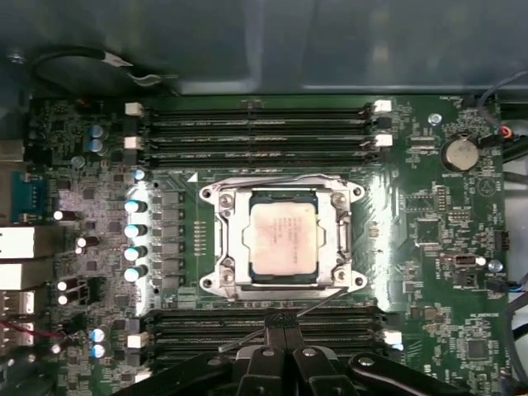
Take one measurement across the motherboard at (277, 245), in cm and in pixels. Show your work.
Actual size ≈ 27.8 cm
Opposite edges: (63, 246), (507, 244)
Size in pixels = √((507 − 63)² + (246 − 244)²) = 444 px
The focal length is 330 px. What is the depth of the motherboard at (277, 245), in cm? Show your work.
Depth = focal length × actual size ÷ size in pixels = 330 × 27.8 ÷ 444 = 20.7 cm
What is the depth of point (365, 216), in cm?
20.6
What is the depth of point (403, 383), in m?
0.097
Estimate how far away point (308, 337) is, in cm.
19.8
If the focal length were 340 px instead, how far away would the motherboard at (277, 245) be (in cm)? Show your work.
Depth = focal length × actual size ÷ size in pixels = 340 × 27.8 ÷ 444 = 21.3 cm
